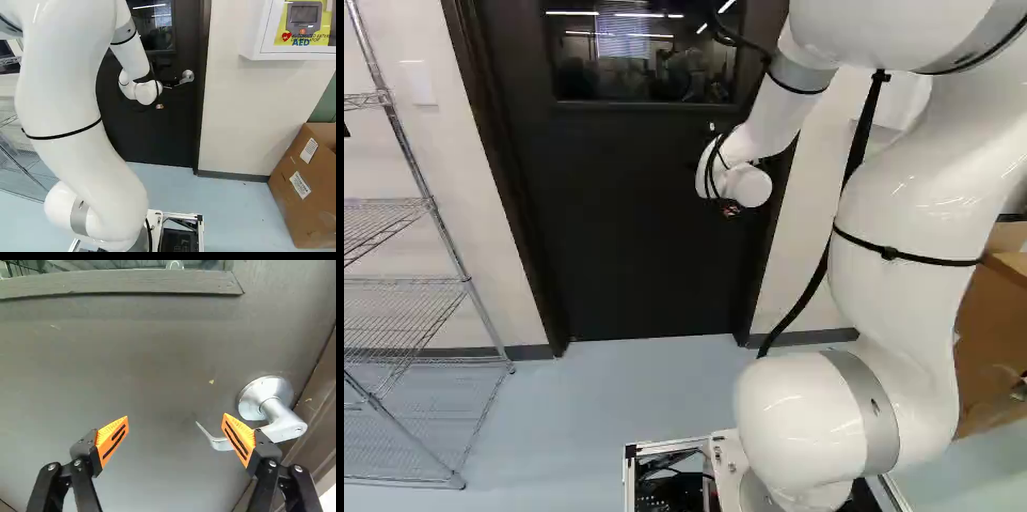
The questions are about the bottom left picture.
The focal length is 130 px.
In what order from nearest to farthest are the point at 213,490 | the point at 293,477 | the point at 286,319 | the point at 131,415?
the point at 293,477 → the point at 286,319 → the point at 131,415 → the point at 213,490

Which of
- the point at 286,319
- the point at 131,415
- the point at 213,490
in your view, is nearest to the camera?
the point at 286,319

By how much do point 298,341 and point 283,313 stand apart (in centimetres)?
4.7

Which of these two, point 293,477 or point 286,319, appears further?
point 286,319

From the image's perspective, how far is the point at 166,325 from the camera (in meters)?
0.17

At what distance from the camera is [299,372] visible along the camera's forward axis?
0.19m

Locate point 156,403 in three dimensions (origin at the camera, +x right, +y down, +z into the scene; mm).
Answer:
(-29, 22, 223)

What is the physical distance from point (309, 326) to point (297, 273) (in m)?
0.07

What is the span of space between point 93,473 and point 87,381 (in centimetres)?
14.5

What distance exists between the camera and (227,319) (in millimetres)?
165

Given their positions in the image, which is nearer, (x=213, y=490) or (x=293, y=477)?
(x=293, y=477)

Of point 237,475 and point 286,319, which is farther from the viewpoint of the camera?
point 237,475

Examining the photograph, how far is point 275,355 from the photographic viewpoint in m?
0.18

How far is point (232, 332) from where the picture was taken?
6.75 inches

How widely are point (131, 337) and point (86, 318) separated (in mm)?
61

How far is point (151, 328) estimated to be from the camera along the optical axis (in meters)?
0.17

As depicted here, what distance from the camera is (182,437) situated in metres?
0.26

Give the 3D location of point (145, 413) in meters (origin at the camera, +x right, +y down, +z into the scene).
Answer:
(-0.051, 0.040, 0.232)

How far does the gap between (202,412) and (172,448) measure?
0.367 ft

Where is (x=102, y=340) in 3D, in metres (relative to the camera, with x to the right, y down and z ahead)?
(-0.101, -0.073, 0.178)

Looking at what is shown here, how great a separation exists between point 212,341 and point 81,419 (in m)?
0.27

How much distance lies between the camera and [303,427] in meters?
0.15

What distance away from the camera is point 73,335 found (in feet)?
0.58
